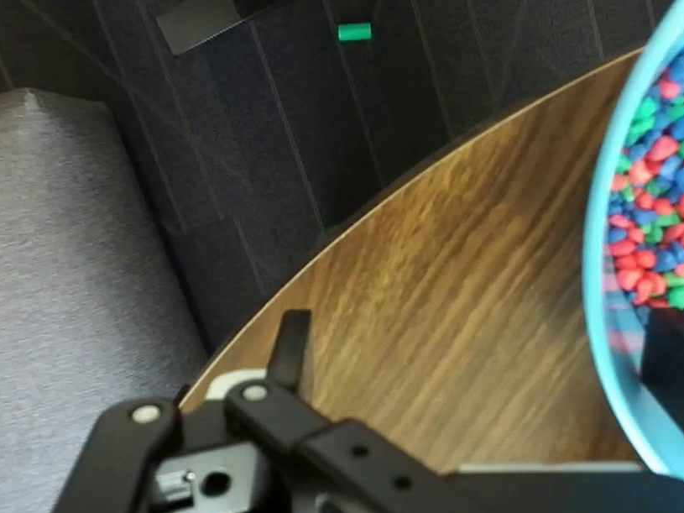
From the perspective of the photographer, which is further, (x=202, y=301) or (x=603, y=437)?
(x=202, y=301)

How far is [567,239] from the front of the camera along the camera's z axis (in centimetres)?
19.7

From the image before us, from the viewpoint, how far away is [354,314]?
0.678 feet

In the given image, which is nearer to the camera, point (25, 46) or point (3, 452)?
point (3, 452)

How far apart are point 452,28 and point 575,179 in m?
1.062

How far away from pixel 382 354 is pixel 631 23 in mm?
1183

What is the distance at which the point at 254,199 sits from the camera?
1252 mm

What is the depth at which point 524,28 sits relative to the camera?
115.8 centimetres

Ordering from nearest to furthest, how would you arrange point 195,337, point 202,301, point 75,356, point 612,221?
point 612,221 → point 75,356 → point 195,337 → point 202,301

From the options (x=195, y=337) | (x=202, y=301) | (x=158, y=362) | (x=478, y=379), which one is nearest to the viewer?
(x=478, y=379)

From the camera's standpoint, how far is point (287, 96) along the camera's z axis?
1202mm

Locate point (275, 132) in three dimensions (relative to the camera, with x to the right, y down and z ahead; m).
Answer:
(-0.130, -0.245, 1.219)

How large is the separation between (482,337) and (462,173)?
2.24 inches

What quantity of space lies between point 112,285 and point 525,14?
2.898 ft

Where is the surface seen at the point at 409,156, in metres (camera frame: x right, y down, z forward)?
(0.136, -0.199, 1.219)

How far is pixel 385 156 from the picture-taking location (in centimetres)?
122.1

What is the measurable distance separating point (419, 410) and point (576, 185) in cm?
9.3

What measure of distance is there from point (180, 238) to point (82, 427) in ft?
1.505

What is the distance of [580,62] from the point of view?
1169mm

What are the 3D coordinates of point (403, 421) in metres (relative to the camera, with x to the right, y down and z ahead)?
(0.022, 0.058, 0.217)

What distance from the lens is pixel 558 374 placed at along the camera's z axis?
21.0 cm

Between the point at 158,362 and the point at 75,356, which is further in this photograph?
the point at 158,362

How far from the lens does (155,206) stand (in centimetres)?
126.3
